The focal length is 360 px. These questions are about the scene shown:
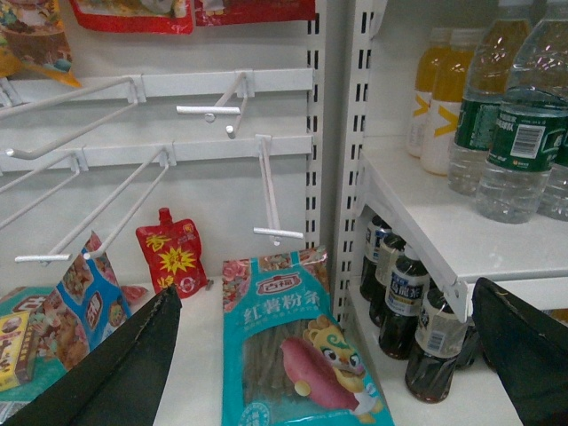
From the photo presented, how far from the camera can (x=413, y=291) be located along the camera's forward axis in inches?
20.13

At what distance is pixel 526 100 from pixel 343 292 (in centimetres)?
53.1

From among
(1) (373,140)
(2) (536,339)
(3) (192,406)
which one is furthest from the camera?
(1) (373,140)

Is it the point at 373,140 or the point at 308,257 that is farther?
the point at 308,257

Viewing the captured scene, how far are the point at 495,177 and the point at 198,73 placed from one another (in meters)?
0.397

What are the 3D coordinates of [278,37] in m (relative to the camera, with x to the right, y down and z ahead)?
(-0.020, -0.267, 0.503)

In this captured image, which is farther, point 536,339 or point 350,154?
point 350,154

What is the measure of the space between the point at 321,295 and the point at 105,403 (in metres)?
0.537

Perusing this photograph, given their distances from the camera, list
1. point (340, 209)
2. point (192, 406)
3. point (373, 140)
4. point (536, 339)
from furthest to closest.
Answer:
1. point (340, 209)
2. point (373, 140)
3. point (192, 406)
4. point (536, 339)

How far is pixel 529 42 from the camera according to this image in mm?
325

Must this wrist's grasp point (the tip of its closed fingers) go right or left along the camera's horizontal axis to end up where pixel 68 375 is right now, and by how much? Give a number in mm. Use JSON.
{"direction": "left", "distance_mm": 51}

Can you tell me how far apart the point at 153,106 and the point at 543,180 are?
1.648 ft

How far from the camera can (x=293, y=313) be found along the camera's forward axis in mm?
537

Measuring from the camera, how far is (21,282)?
64.1 centimetres

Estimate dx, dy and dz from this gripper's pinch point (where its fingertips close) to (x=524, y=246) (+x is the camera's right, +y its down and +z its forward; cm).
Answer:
(22.0, -0.1, 24.9)

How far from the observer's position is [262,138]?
0.546 metres

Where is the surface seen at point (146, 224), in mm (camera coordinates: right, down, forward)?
(-253, 0, 616)

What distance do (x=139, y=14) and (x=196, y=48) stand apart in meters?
0.079

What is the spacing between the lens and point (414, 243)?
0.399 meters

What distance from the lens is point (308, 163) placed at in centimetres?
61.9

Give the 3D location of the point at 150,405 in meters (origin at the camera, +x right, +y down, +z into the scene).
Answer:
(-0.033, 0.042, 0.082)

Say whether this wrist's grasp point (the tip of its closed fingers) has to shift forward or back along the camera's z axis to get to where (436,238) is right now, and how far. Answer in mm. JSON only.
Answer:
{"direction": "forward", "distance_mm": 264}

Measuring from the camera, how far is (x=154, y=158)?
526 mm

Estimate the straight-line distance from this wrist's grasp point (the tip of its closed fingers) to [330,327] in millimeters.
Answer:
443

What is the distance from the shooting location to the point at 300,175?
2.046 ft

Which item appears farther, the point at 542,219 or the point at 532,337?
the point at 542,219
